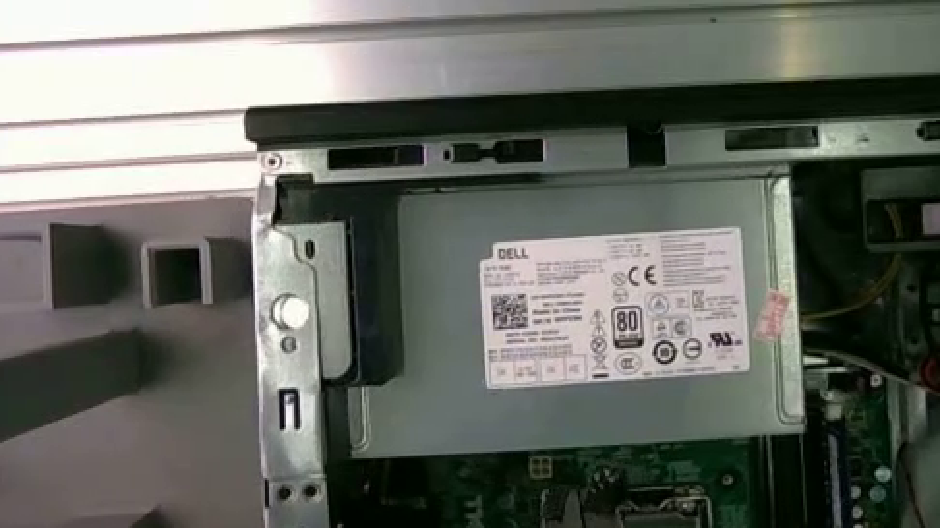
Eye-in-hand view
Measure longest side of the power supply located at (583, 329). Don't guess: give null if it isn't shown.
Somewhere around 0.107 m.

